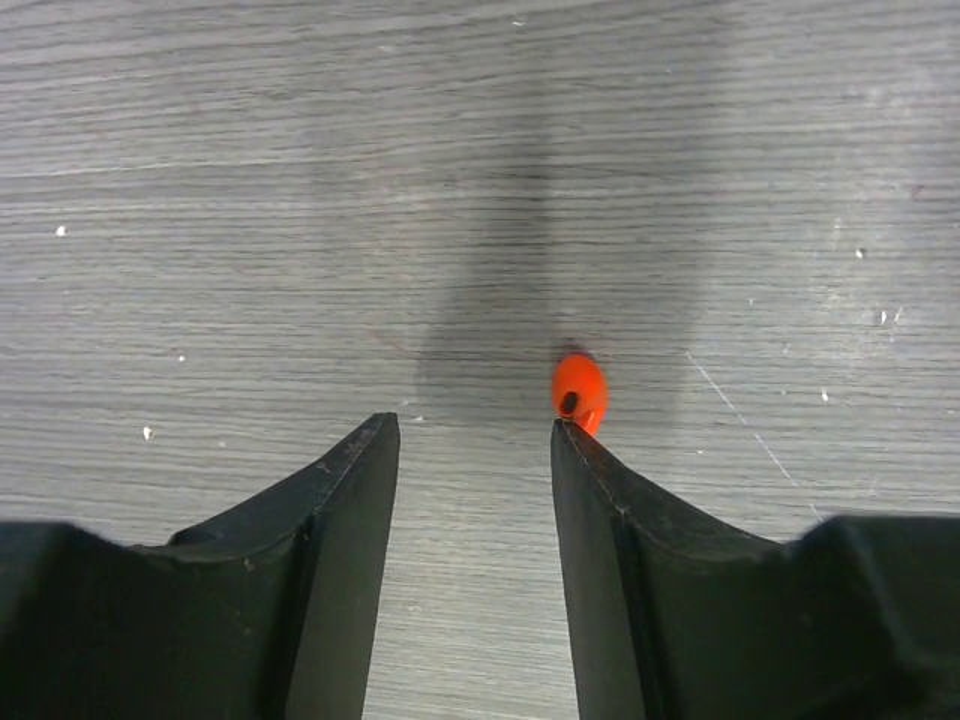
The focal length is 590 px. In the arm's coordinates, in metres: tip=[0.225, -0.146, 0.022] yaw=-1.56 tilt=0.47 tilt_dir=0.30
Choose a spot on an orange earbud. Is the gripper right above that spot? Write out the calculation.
Orange earbud: pixel (579, 390)
Where the gripper would land: (478, 406)
Offset right in the picture ≈ 0.026 m
Offset up in the picture ≈ 0.012 m
Picture right, in the arm's axes = (cos(yaw), sin(yaw)) = (cos(-1.56), sin(-1.56)) = (0.011, -1.000)
Picture up, in the arm's axes = (-sin(yaw), cos(yaw)) = (1.000, 0.011)
Move = offset right × picture right + offset up × picture up = 0.026 × (0.011, -1.000) + 0.012 × (1.000, 0.011) = (0.012, -0.026) m
New position = tip + move = (0.225, -0.146) + (0.012, -0.026) = (0.237, -0.172) m
Distance to move = √(0.012² + (-0.026)²) = 0.029 m
Lined up (within 0.02 m)? 0.029 ≥ 0.02, so no
